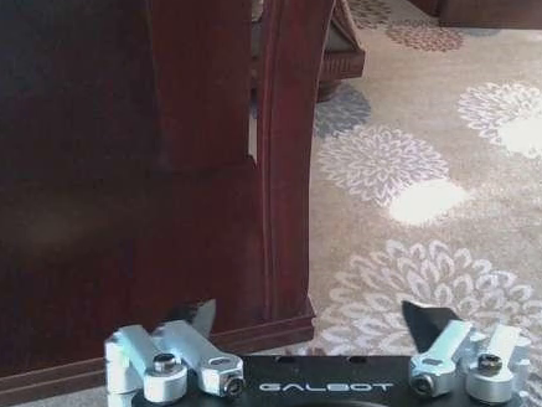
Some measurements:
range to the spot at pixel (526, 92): 1.52 m
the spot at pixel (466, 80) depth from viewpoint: 1.57 m
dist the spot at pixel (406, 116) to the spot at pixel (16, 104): 0.99 m
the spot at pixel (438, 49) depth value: 1.74 m
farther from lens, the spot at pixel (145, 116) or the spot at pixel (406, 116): the spot at pixel (406, 116)
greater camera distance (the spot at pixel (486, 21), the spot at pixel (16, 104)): the spot at pixel (486, 21)
